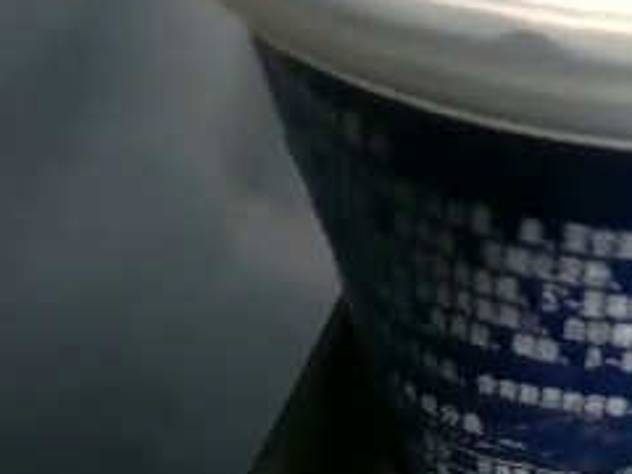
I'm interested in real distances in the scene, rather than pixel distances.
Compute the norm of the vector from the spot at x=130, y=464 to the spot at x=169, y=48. approx. 174 mm
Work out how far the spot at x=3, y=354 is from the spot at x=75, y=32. approx. 146 mm
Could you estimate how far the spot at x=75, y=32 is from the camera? approx. 362 mm
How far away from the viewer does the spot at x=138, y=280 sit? approx. 284 mm
